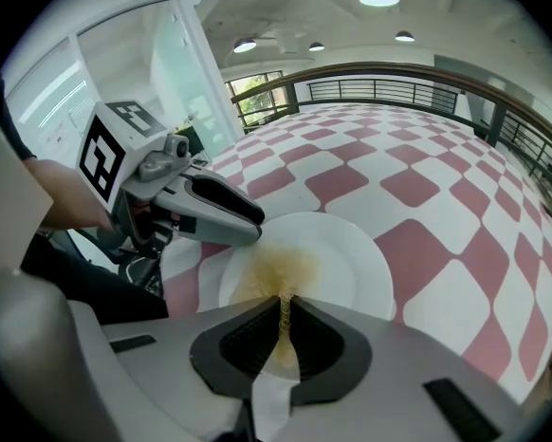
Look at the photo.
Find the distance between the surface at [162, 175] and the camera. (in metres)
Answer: Maybe 0.103 m.
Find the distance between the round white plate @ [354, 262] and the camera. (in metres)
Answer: Maybe 0.109 m.
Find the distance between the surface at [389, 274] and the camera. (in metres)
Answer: Maybe 0.091 m.
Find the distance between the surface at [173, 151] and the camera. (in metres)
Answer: Maybe 0.108 m.
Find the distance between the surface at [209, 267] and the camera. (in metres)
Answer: Maybe 0.165 m.
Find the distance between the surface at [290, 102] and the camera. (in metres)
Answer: Maybe 0.935 m.
